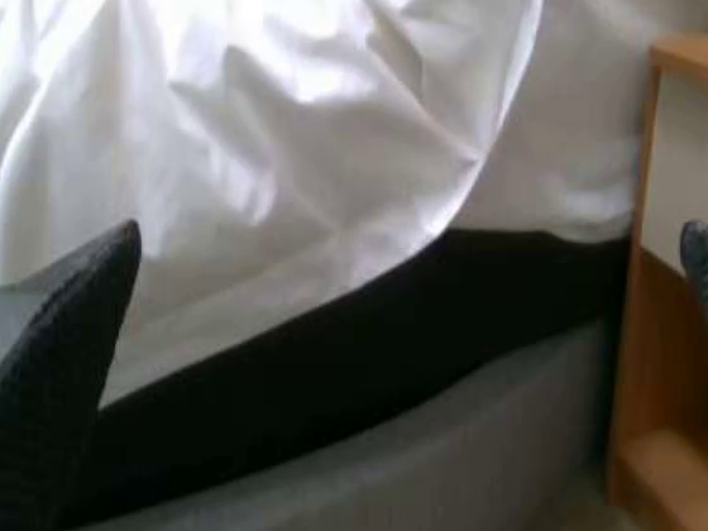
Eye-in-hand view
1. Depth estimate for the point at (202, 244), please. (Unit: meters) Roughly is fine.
About 0.41m.
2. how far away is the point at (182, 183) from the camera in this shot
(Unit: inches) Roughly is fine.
About 16in.
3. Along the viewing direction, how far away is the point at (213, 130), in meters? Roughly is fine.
About 0.39m.
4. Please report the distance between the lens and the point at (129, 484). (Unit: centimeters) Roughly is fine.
About 51cm.
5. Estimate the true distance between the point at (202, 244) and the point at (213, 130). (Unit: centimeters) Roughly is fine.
About 6cm.
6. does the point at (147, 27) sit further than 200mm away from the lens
Yep.
